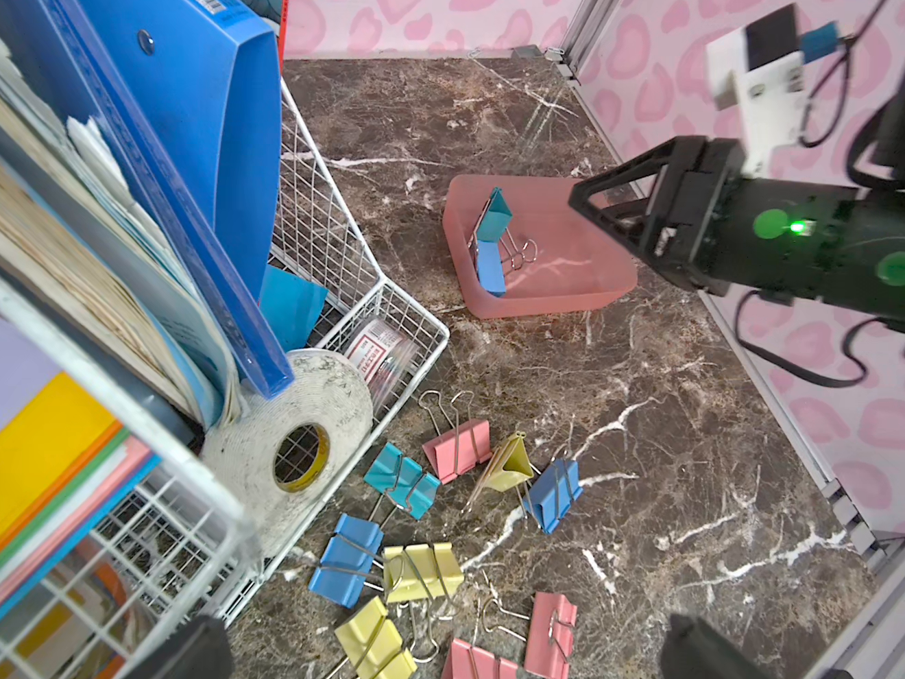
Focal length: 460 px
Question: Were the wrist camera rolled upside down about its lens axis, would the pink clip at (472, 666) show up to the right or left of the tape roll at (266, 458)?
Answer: left

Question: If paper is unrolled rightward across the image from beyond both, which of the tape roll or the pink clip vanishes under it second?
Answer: the pink clip

